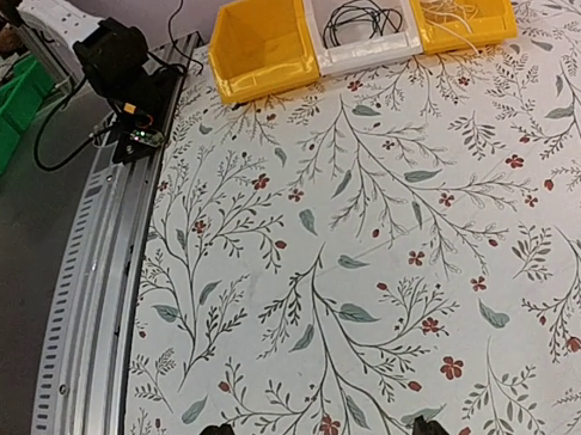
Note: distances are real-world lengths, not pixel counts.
distance from the spot at (456, 310) to the spot at (424, 5)? A rough figure will do.
Answer: roughly 0.42 m
What distance is the spot at (456, 310) from the camera at? A rough figure will do.
Answer: roughly 0.28 m
Find out if the spot at (555, 288) is farther than 0.1 m from the camera
Write 1 for yes and 0 for no.
Answer: 1
How far is the spot at (47, 117) located from the spot at (555, 288)? A rough figure will do.
Answer: roughly 0.87 m
Along the viewing direction, how far away is the spot at (282, 391)? A rough figure will do.
Answer: roughly 0.29 m
What's the extra depth of the spot at (47, 117) beyond the spot at (386, 0)? A rough figure will do.
Answer: roughly 0.23 m
What's the z-distance of the spot at (499, 306) from the camera? A rough figure will do.
Answer: roughly 0.27 m
is the spot at (424, 5) closer than 0.2 m to the camera
Write 1 for yes and 0 for no.
Answer: 0
